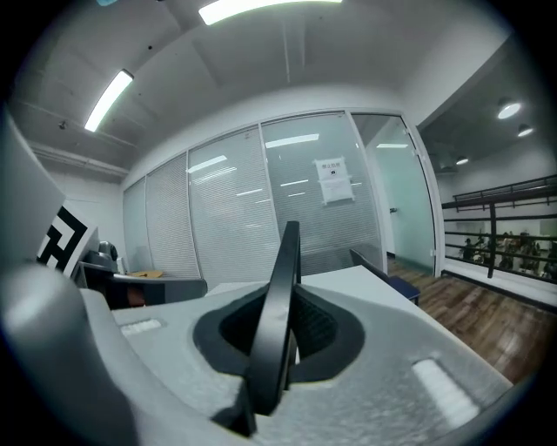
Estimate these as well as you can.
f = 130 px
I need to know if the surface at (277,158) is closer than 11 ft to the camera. yes
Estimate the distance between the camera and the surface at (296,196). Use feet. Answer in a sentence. The z-distance from the camera to the surface at (296,196) is 4.7 ft.
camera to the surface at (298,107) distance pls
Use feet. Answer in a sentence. Looking through the camera, the surface at (298,107) is about 4.8 ft away.
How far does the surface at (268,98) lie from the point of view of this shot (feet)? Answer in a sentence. The camera is separated from the surface at (268,98) by 5.0 ft.
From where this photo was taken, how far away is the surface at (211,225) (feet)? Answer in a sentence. The depth of the surface at (211,225) is 5.2 ft.
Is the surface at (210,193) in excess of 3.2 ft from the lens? yes
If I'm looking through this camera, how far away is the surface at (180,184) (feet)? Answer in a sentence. The surface at (180,184) is at a depth of 5.5 ft.
